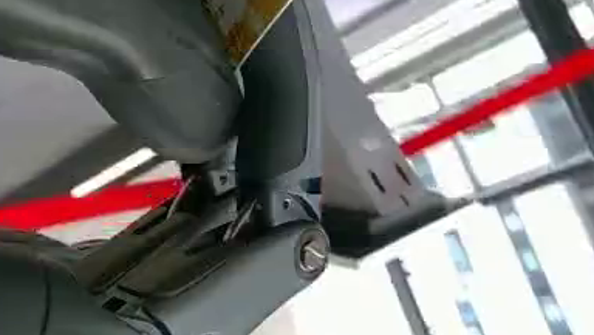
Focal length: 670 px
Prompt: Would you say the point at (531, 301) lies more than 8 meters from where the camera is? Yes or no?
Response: No

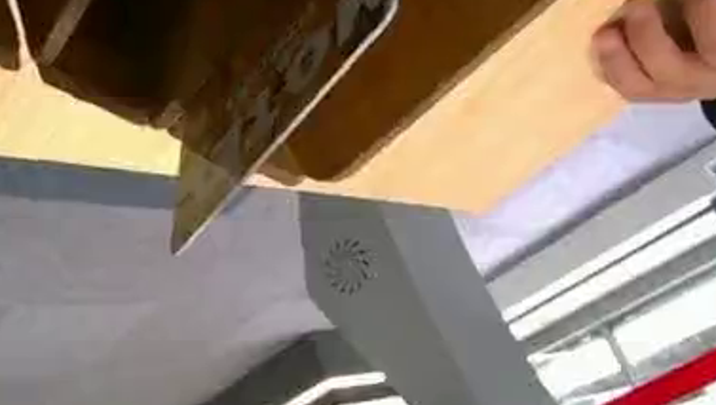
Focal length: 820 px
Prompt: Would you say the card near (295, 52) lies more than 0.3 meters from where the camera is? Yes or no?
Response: No

